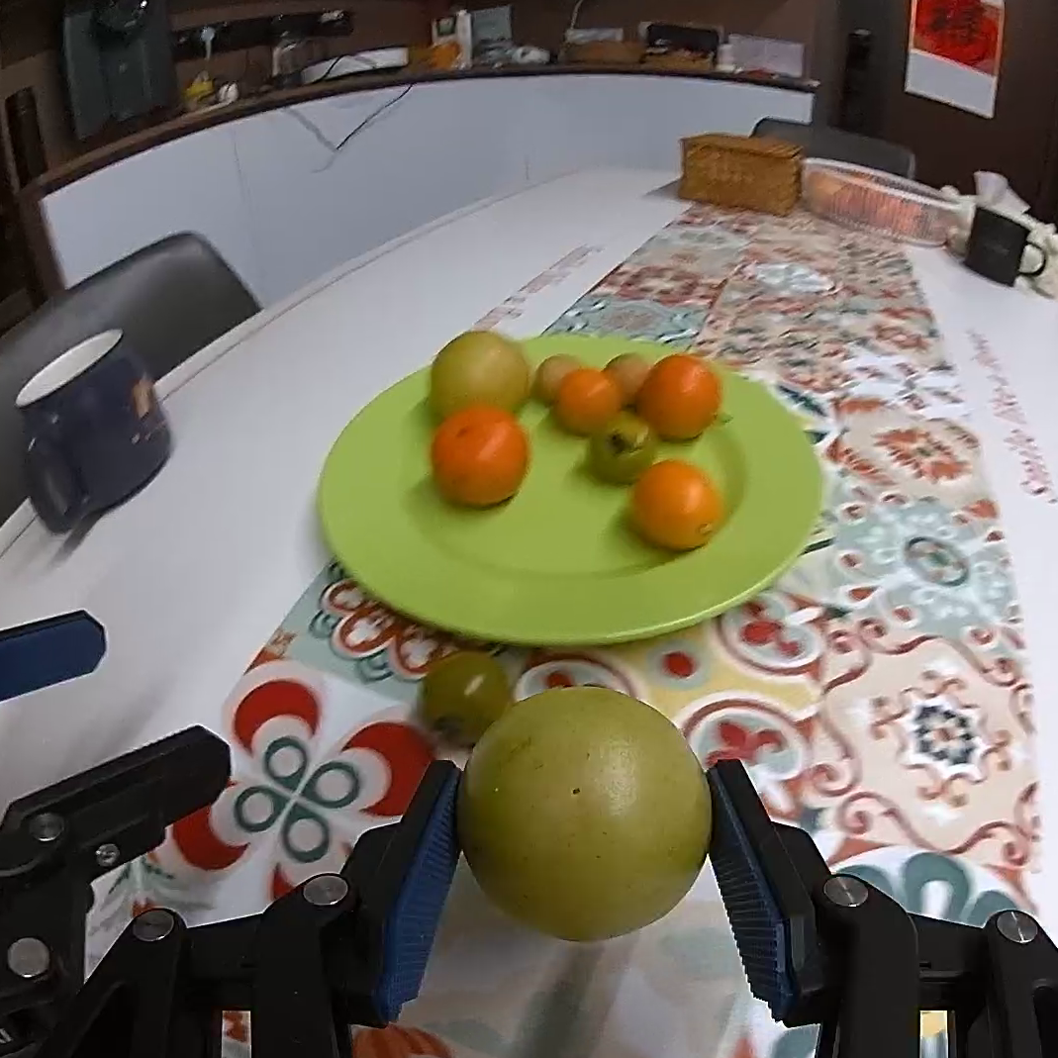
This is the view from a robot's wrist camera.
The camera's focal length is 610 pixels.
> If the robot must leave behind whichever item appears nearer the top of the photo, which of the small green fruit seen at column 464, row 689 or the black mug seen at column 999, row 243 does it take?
The small green fruit.
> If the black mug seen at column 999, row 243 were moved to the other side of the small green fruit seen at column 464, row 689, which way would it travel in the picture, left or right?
Left.
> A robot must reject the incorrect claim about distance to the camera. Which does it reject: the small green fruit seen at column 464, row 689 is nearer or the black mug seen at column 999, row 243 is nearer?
The black mug is nearer.
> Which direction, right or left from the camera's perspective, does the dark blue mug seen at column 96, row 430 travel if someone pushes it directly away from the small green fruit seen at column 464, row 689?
Left.
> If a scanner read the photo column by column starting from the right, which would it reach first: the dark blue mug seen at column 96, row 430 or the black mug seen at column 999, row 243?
The black mug.
